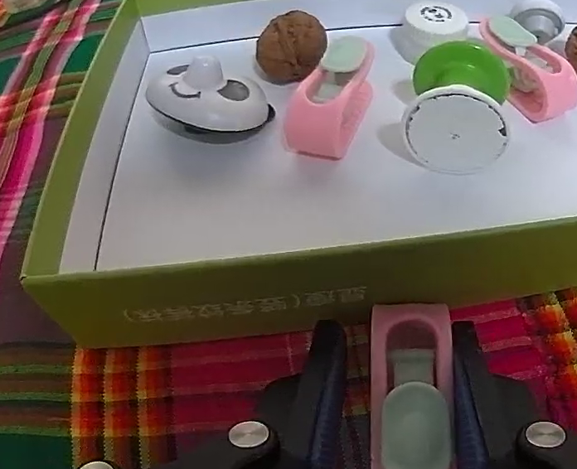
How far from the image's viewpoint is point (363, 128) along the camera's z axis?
0.176m

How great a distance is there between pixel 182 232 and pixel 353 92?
7.0cm

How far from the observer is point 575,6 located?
0.656 ft

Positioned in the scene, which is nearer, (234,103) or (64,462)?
(64,462)

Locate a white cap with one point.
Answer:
(434, 24)

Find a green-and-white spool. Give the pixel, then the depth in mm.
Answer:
[455,116], 139 mm

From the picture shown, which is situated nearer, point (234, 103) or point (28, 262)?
point (28, 262)

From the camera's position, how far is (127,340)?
0.130 meters

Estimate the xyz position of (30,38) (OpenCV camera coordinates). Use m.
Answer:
(-0.157, -0.109, 0.258)

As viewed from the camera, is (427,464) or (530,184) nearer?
(427,464)

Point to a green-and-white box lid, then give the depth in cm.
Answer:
(395, 262), 10.8 cm

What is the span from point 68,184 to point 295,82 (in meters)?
0.098

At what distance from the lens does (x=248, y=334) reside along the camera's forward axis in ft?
0.428

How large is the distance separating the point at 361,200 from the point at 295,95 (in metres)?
0.039

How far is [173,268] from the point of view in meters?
0.106

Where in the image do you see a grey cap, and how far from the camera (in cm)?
[538,16], 18.3 cm

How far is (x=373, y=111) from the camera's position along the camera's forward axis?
181mm

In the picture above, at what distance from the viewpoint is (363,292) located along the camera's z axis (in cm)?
11.7

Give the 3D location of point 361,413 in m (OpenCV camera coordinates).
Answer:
(0.017, 0.044, 0.119)

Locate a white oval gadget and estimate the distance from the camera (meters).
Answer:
(206,102), 0.161 meters

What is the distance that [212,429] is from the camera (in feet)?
0.394

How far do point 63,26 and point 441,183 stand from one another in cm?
23.1
